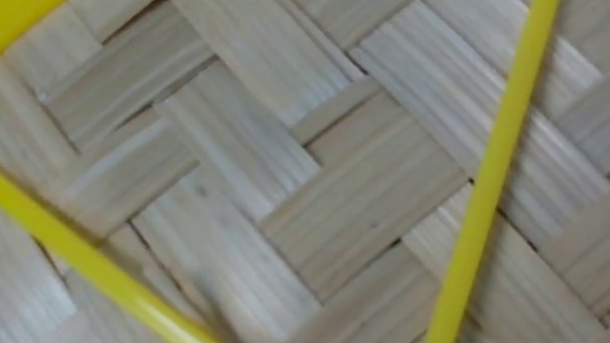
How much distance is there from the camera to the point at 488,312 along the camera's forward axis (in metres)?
0.128

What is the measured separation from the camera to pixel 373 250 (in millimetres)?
133

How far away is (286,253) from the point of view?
135mm

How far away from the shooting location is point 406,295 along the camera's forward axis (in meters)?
0.130

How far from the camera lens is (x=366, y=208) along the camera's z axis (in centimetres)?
13.5

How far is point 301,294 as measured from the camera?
13.3 centimetres

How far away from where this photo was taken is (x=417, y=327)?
0.420 feet

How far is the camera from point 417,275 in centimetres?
13.0
